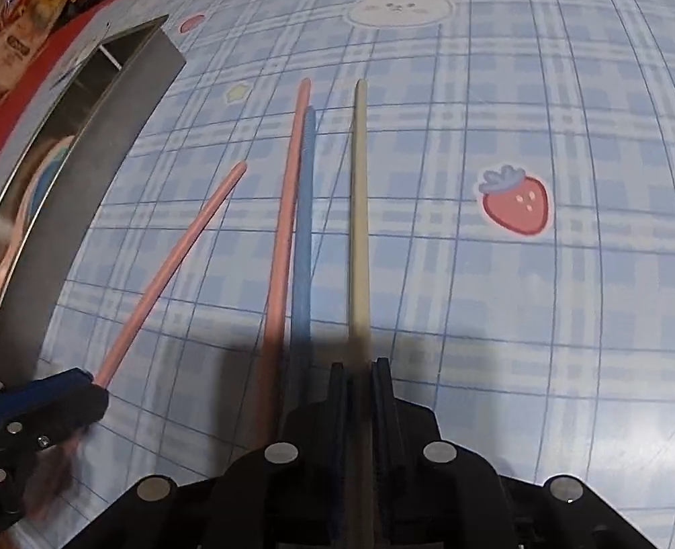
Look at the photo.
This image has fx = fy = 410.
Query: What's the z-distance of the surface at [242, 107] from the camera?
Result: I'd estimate 0.209 metres.
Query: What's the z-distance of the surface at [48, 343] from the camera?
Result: I'd estimate 0.198 metres.
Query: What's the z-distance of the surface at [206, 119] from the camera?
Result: I'd estimate 0.217 metres.
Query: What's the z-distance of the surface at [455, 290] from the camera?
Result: I'd estimate 0.132 metres.
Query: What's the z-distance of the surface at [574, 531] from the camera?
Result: I'd estimate 0.049 metres.
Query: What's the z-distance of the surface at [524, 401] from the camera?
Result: I'd estimate 0.112 metres.
